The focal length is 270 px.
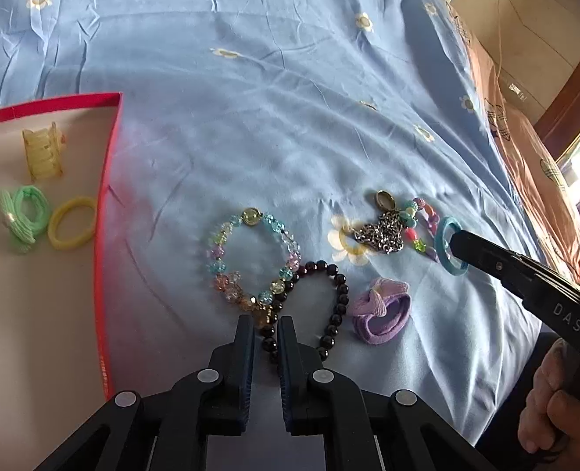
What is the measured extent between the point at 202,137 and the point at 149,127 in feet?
0.17

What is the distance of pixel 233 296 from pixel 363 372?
8.6cm

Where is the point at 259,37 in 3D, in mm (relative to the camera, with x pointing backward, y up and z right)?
(-347, 318, -40)

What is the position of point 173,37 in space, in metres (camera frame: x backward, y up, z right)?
(-0.289, 0.293, -0.158)

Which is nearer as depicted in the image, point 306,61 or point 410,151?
point 410,151

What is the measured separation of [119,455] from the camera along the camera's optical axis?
0.04m

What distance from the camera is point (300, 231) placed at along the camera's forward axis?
0.614 ft

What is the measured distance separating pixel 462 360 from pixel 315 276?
132 millimetres

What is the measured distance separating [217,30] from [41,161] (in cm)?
34.0

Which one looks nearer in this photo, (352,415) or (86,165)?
(352,415)

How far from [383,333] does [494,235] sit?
29.0cm

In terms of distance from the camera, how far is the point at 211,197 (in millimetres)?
178

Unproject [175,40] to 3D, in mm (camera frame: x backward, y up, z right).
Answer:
(-288, 286, -154)

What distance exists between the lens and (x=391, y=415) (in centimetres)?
6.1

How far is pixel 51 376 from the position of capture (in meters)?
0.08

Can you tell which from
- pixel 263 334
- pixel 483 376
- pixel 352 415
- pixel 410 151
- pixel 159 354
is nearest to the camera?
pixel 352 415

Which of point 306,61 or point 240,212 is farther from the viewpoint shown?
point 306,61

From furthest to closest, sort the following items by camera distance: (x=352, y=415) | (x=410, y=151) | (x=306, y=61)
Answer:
(x=306, y=61)
(x=410, y=151)
(x=352, y=415)

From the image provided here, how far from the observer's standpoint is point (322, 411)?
0.211 ft

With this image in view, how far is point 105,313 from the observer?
11.0 centimetres

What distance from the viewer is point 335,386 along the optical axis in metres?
0.07

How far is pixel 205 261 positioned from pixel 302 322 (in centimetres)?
6.5

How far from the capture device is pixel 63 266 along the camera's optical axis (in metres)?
0.11
